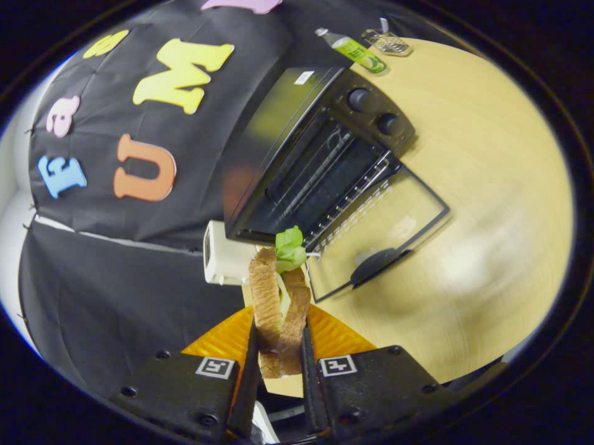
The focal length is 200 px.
what depth is the white boxy appliance at (222,254) at
Measure in centimeters. Leave out the unit. Answer: 52.3
If I'm looking through this camera, how far away is the point at (159,311) in centimeters? Leave out the unit. Answer: 64.2
Depth estimate for the point at (336,223), please. Measure in centimeters. Leave out the unit. Answer: 40.4
i need the depth for the point at (258,305)
Measure in centimeters. Leave out the unit. Answer: 10.8
Please report the distance between the lens and the point at (236,336). Measure in centimeters. Leave out the unit. Answer: 8.7
How far is the white boxy appliance at (222,254) to the point at (321,270) in centimeters? Leave out the unit. Answer: 28.6
does the point at (406,288) sit closer to the lens than the point at (167,151) does
Write 1 for yes and 0 for no. Answer: 1
How much is the distance from the point at (258,305) to the point at (406,288) in centimeters? Leave out the unit. Answer: 23.9
